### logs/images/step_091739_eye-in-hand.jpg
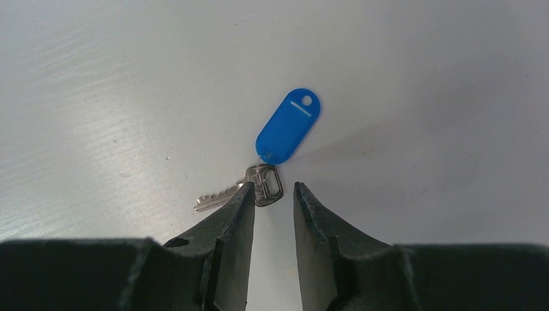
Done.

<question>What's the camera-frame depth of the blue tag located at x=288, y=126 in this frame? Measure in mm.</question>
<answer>164 mm.</answer>
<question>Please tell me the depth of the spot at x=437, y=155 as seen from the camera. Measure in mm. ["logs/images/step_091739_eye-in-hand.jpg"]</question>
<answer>172 mm.</answer>
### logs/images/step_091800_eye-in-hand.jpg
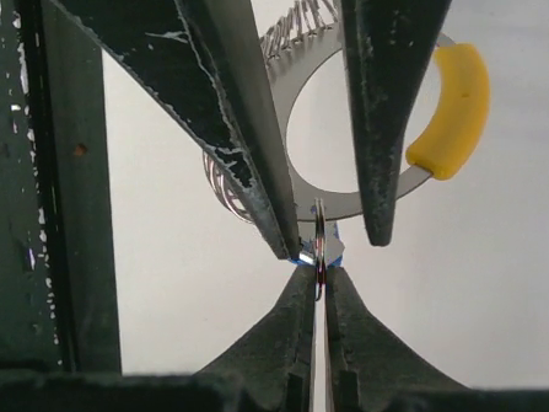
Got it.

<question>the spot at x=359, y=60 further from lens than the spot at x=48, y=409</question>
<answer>Yep.</answer>
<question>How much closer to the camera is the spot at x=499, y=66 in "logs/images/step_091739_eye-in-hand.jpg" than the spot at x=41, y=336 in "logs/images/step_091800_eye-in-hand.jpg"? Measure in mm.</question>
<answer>207 mm.</answer>
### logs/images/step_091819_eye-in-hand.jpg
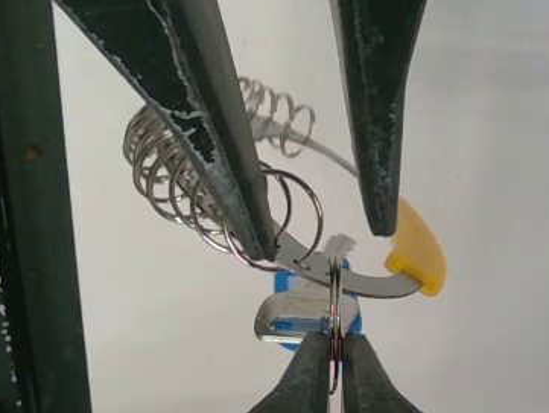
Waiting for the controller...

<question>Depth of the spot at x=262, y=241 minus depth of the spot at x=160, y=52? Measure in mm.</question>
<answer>33 mm.</answer>
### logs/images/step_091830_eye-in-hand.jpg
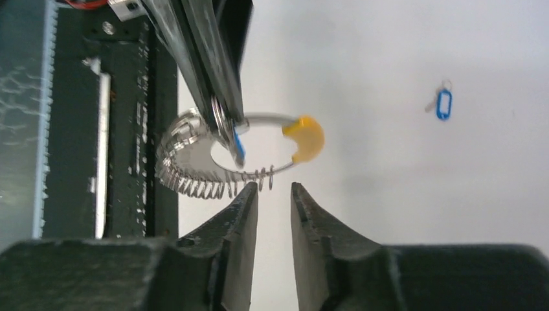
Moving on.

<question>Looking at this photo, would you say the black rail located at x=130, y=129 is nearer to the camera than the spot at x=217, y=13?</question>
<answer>Nope.</answer>
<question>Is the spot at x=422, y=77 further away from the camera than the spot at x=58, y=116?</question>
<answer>Yep.</answer>
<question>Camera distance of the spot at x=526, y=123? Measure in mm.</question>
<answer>446 mm.</answer>
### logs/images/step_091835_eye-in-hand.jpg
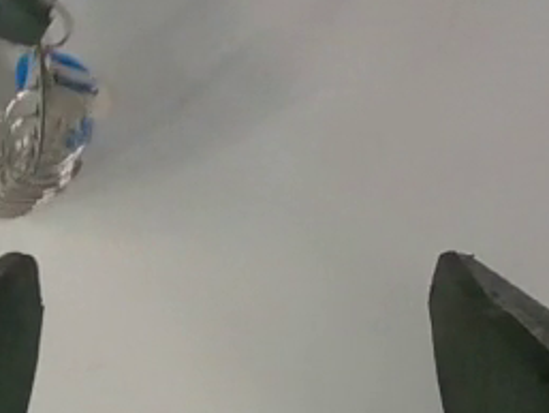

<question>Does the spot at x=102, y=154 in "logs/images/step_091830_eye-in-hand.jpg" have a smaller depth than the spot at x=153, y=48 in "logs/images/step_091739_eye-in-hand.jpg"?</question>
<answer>Nope.</answer>
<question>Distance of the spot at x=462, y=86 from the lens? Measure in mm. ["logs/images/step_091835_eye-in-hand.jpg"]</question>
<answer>360 mm.</answer>
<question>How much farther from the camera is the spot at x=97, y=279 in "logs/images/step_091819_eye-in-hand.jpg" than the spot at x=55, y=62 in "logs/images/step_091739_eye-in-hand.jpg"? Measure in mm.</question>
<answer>228 mm.</answer>
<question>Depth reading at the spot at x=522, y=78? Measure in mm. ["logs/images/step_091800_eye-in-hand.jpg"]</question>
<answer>334 mm.</answer>
